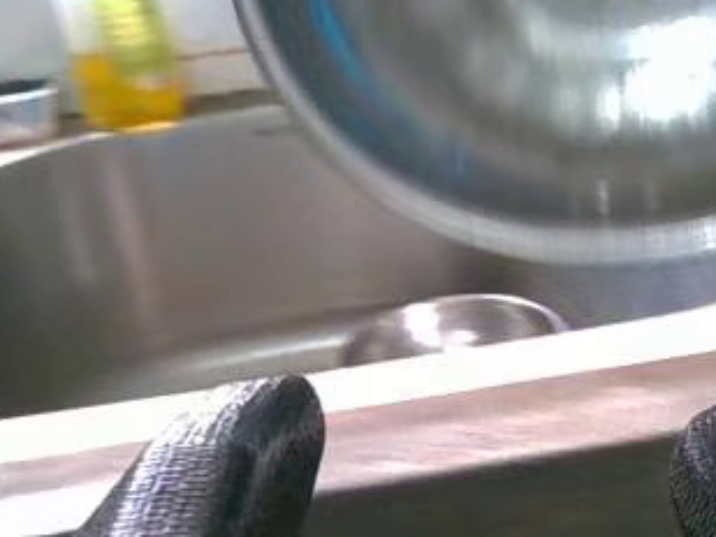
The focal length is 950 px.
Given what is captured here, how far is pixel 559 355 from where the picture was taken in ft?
0.847

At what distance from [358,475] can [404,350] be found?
43.5cm

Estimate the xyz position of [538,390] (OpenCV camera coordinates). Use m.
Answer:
(0.047, 0.032, 0.242)

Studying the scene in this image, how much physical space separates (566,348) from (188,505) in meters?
0.203

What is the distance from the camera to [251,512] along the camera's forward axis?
0.240 feet

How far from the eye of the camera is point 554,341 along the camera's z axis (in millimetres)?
266

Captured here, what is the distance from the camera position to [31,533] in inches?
8.63

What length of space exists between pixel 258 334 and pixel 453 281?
0.515 feet

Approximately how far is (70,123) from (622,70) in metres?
0.580

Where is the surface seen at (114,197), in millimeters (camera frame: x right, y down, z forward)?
(-171, -49, 693)

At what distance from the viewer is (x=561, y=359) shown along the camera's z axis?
0.837 feet

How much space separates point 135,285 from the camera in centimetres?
70.9

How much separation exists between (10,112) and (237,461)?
0.654 metres

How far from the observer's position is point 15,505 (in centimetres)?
23.2

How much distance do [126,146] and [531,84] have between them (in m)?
0.523

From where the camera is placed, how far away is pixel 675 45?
0.204 metres

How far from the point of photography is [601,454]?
0.702 ft

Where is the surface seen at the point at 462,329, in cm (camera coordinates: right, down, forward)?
(7.4, 4.4, 66.3)
